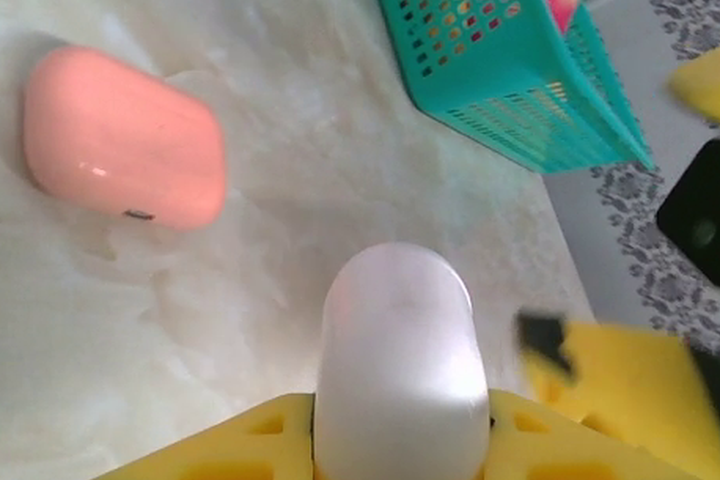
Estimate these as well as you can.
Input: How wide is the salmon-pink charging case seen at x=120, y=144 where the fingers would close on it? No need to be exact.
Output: I'd put it at 0.06 m.
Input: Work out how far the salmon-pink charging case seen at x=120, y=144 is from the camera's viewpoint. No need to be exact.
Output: Roughly 0.16 m.
